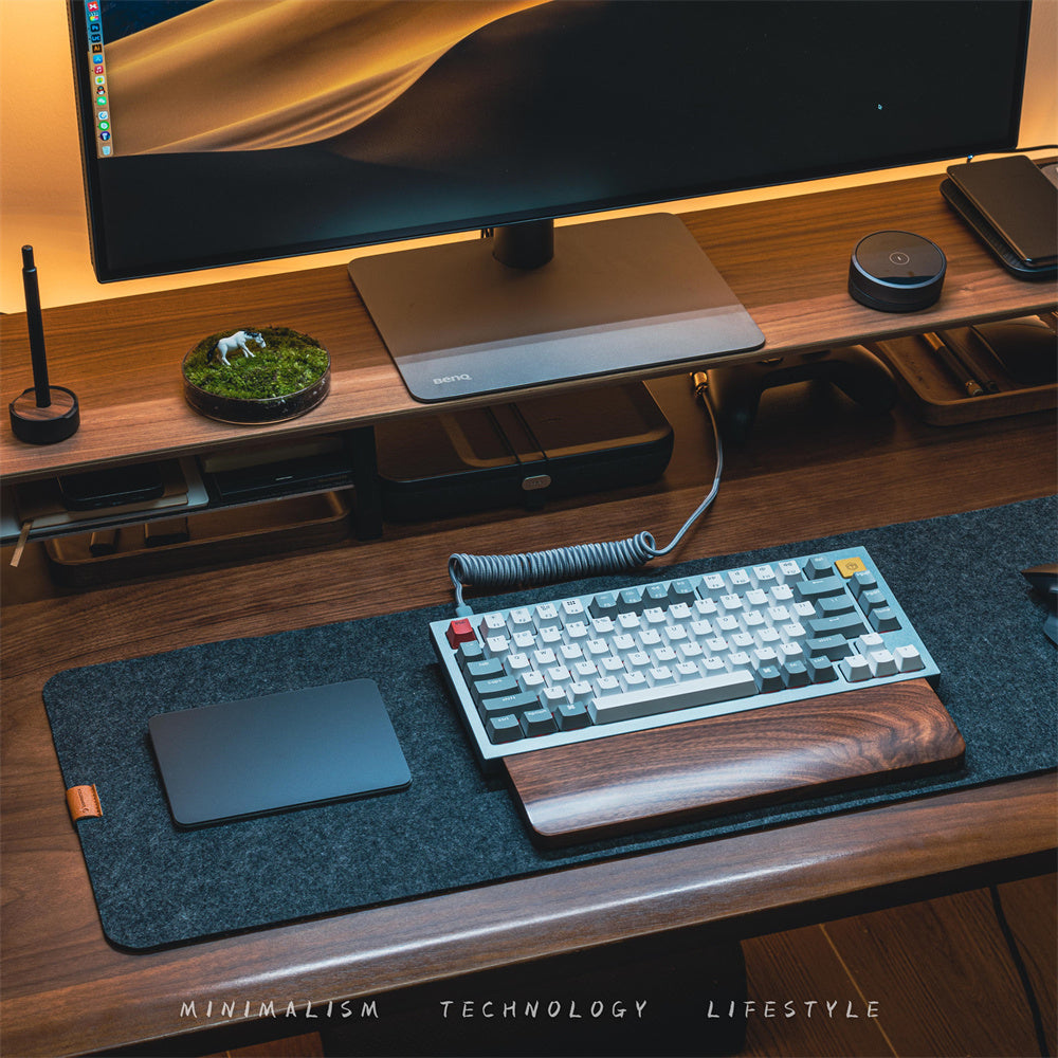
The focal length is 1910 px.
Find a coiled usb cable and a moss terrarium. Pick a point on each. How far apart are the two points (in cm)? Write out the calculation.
Coiled usb cable: pixel (578, 553), depth ≈ 144.3 cm
Moss terrarium: pixel (256, 375), depth ≈ 138.1 cm
Gap in the image plane ≈ 26.8 cm
Depth gap = 144.3 - 138.1 = 6.2 cm
Distance = sqrt(gap in the image plane^2 + depth gap^2) = sqrt(26.8^2 + 6.2^2) = 27.5 cm
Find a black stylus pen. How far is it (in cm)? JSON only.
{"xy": [953, 365], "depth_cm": 161.7}
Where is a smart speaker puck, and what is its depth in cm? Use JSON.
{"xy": [896, 272], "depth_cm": 148.3}
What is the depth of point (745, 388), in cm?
155.2
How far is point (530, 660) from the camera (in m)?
1.35
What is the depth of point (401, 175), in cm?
138.3
